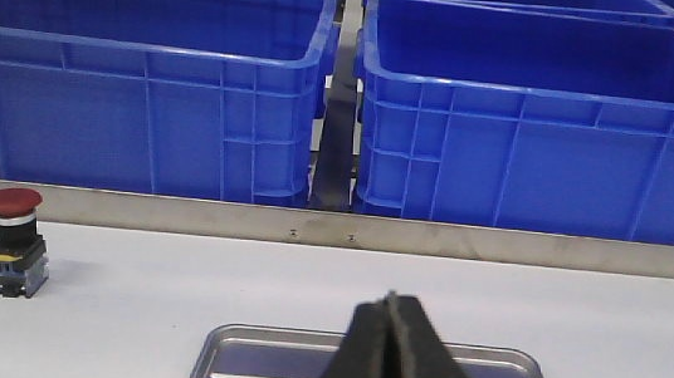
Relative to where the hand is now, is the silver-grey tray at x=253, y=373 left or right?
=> left
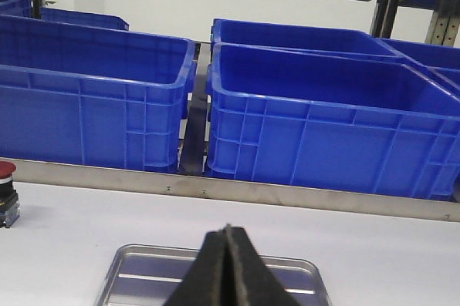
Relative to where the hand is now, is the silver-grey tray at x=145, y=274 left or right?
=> left
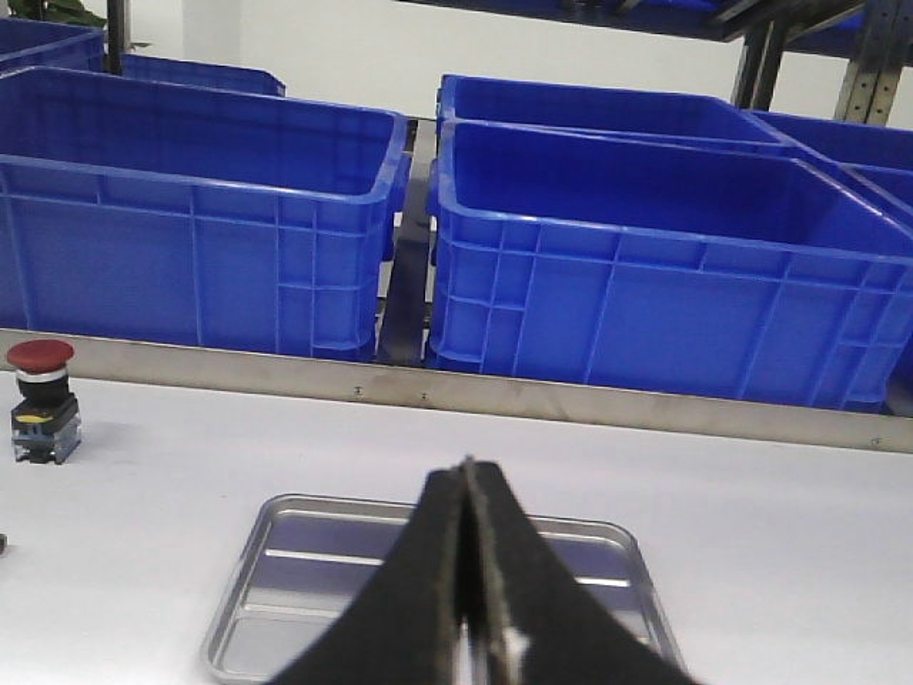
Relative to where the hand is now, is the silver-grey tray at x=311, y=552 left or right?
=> left
